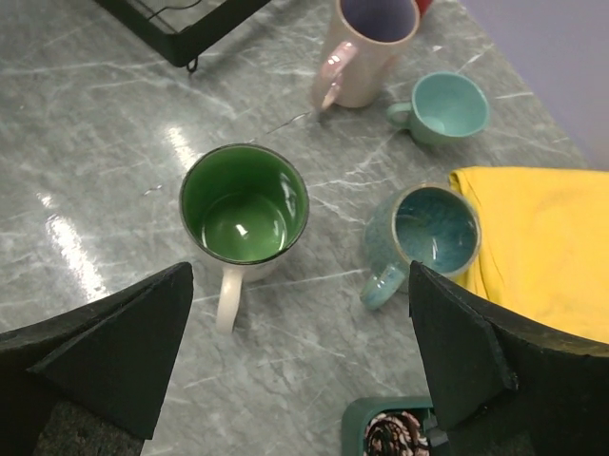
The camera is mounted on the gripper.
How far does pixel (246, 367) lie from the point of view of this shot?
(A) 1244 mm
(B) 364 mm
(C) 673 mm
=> (B)
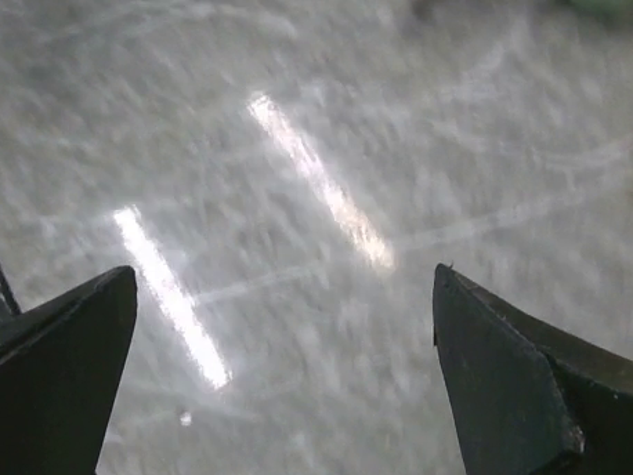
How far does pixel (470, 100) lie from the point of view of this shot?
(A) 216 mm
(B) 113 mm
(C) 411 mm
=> (C)
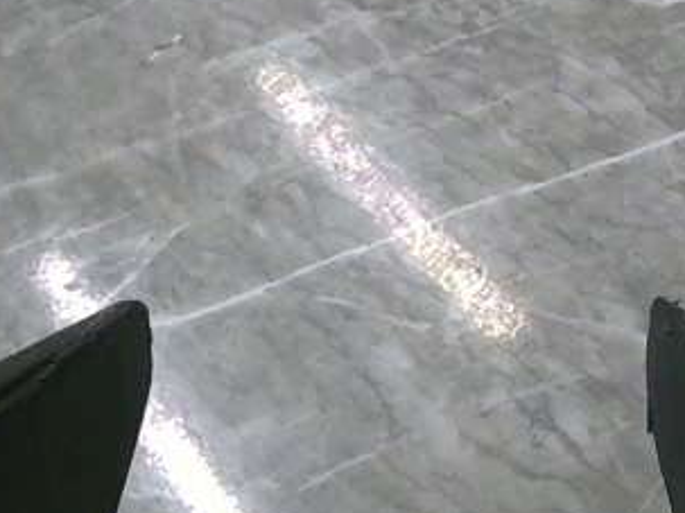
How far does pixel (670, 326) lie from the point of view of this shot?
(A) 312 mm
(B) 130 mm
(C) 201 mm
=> (B)
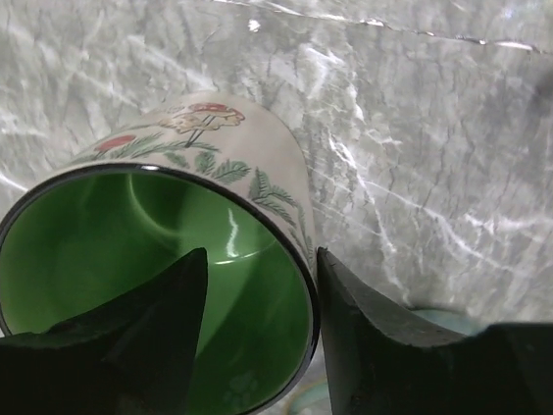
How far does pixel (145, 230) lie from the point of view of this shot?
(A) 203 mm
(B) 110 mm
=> (A)
